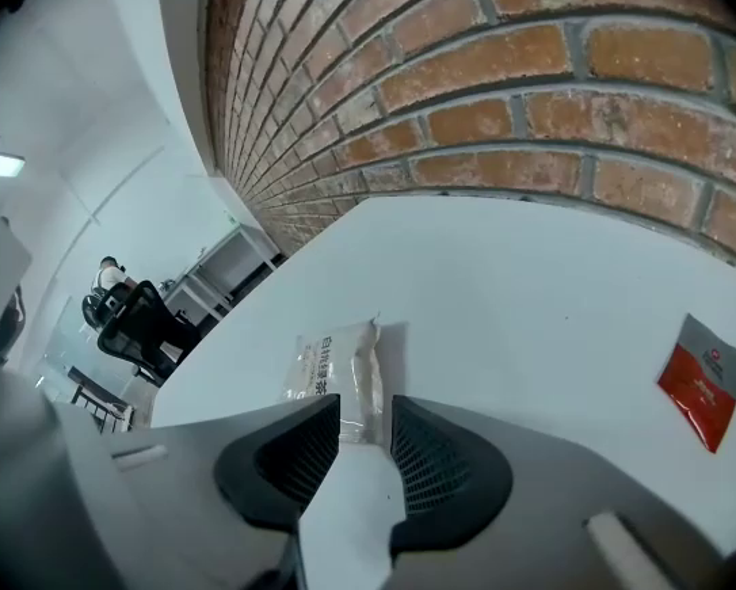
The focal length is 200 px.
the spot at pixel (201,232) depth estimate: 204.4 cm
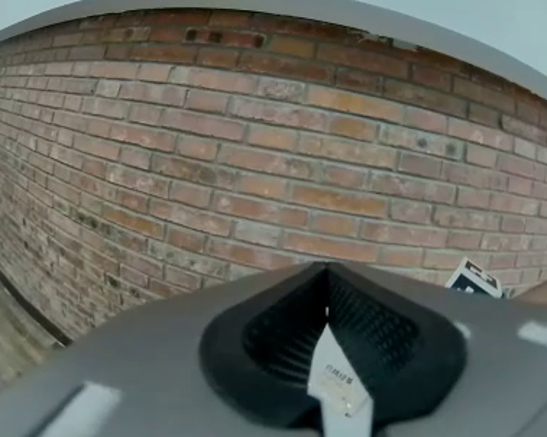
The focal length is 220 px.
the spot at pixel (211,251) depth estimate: 57.6 cm
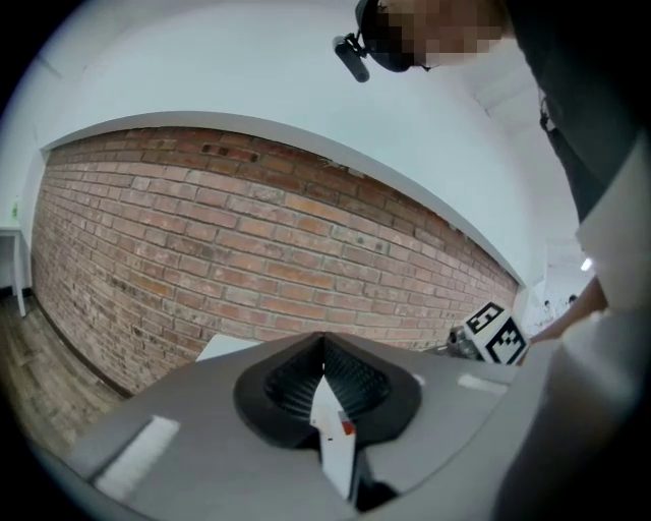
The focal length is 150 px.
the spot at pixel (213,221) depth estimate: 42.2 cm
